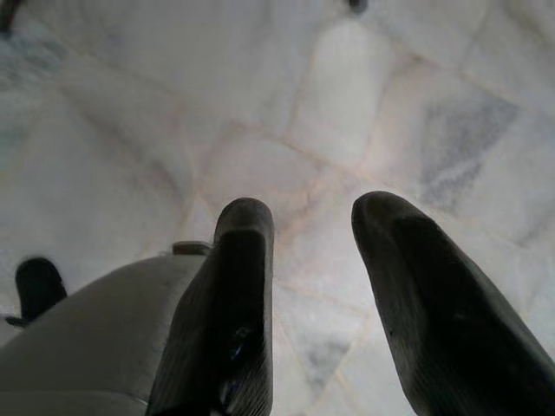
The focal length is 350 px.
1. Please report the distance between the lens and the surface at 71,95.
61.9 cm
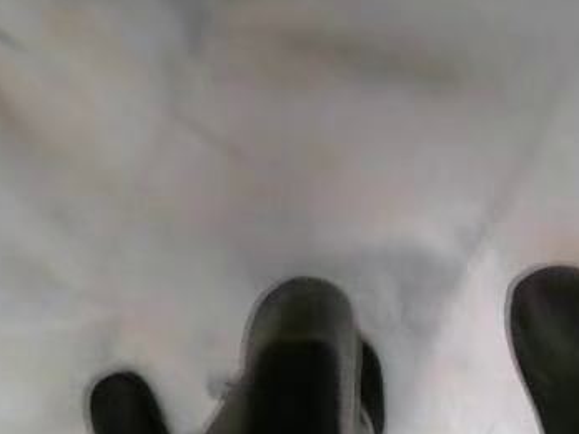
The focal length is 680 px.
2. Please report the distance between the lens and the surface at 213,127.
66.7 cm
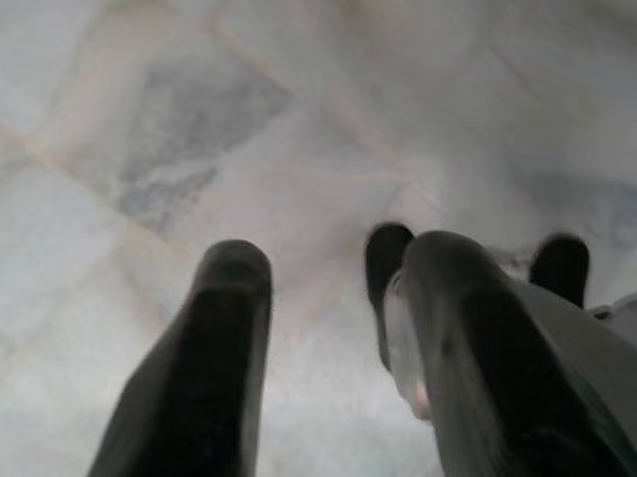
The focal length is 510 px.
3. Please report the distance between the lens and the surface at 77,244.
64.5 cm
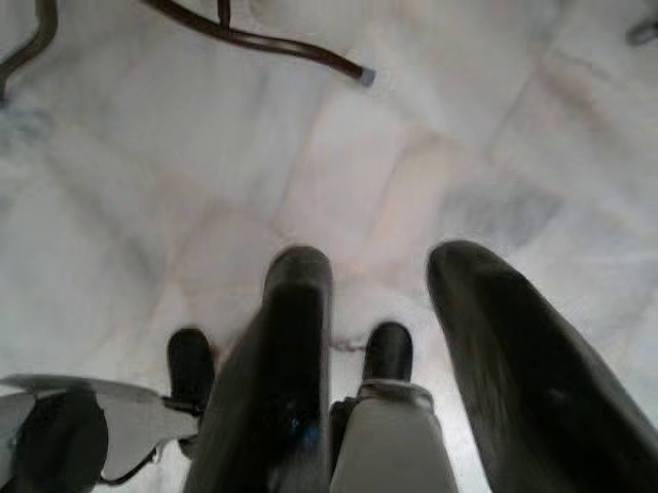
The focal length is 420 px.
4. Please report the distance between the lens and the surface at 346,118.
67.7 cm
